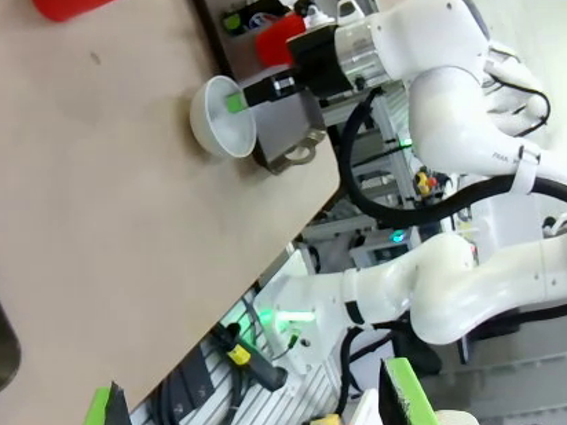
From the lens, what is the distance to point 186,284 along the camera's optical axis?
25.84 inches

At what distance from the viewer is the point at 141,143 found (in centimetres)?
63.4

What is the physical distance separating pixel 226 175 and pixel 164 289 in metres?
0.254

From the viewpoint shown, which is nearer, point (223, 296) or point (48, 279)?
point (48, 279)

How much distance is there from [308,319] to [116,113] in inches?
24.96

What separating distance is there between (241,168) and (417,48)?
42.0cm

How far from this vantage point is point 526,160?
0.493 metres

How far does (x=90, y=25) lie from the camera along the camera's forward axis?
1.863ft

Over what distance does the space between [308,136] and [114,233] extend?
1.637 feet

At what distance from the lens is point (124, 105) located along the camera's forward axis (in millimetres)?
616

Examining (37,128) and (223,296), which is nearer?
(37,128)

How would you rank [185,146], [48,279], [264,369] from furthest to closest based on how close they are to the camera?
[264,369], [185,146], [48,279]

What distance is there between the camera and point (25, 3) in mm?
458

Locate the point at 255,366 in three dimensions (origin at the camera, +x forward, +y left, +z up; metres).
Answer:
(0.956, 0.051, -0.305)

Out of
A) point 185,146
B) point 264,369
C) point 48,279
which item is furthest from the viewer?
point 264,369

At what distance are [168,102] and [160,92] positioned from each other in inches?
0.81

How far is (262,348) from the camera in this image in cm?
102.5

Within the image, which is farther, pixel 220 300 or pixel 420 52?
pixel 220 300

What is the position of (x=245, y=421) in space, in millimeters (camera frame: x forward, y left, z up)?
(973, 69, -434)

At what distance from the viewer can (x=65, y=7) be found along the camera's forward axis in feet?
1.491

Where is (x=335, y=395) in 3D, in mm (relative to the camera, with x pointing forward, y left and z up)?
(1409, -162, -539)

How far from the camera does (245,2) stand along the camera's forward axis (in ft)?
2.598

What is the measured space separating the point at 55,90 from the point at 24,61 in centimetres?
5.2
